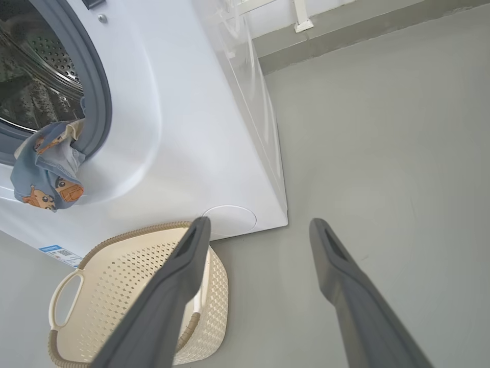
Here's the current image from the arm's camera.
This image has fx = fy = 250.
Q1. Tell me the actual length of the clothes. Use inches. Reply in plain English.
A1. About 4.8 inches.

